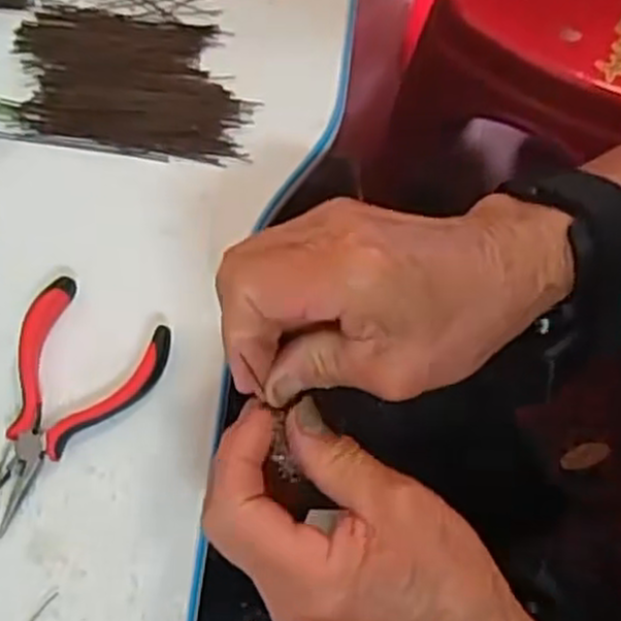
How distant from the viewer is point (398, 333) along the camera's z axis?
290 millimetres

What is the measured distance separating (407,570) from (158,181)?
0.839ft

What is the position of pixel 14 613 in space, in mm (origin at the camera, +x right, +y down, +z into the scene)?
(-140, 142, 337)

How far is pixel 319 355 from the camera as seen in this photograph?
0.313 meters

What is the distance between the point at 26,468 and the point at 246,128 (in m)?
0.216

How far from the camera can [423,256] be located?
294mm

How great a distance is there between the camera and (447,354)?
295 mm

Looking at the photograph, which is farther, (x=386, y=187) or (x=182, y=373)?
(x=386, y=187)

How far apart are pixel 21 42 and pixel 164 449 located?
24.6cm

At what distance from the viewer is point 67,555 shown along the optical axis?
349 mm

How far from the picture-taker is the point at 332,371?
1.023 feet

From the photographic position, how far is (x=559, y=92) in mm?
730

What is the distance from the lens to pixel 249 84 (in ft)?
1.495

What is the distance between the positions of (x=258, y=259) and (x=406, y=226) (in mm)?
57

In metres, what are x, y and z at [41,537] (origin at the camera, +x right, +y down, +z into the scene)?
(-0.130, 0.109, 0.352)

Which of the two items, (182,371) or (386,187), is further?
(386,187)

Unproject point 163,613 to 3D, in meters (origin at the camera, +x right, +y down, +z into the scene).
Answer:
(-0.070, 0.142, 0.343)

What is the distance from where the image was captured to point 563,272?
31.2 centimetres

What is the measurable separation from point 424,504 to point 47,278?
0.763 ft

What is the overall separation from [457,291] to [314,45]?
9.05 inches

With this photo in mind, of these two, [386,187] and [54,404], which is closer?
[54,404]
